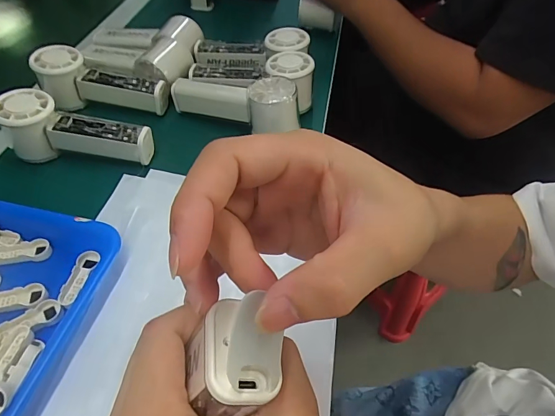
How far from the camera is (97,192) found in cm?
44.8

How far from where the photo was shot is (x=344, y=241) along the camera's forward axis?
5.48 inches

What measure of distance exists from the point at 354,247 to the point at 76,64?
0.445 meters

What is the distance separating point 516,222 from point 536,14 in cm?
25.0

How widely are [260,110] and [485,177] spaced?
0.386m

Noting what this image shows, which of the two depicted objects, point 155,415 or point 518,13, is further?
point 518,13

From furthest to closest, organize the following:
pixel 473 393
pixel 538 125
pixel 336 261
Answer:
pixel 538 125
pixel 473 393
pixel 336 261

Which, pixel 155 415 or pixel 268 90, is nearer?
pixel 155 415

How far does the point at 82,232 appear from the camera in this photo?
32.8 centimetres

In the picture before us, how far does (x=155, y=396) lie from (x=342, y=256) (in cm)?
8.7

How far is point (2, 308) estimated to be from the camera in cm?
29.7

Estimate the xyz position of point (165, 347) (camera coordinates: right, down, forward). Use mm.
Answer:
(-46, 57, 154)

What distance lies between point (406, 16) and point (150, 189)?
1.242ft

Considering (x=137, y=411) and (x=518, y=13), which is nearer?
(x=137, y=411)

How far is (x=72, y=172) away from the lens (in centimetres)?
43.1

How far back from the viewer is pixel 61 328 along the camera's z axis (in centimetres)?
28.9

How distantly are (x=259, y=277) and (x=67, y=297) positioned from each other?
0.234 metres

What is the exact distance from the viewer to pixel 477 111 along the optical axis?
45.1 centimetres

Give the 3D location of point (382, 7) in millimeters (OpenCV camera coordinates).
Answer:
(142, -271, 512)

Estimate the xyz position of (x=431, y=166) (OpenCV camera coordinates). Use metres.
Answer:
(0.222, -0.060, 0.547)

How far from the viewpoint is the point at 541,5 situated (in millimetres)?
388

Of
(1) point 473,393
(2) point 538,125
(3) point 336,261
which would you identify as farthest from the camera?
(2) point 538,125

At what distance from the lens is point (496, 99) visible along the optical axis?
0.431 m
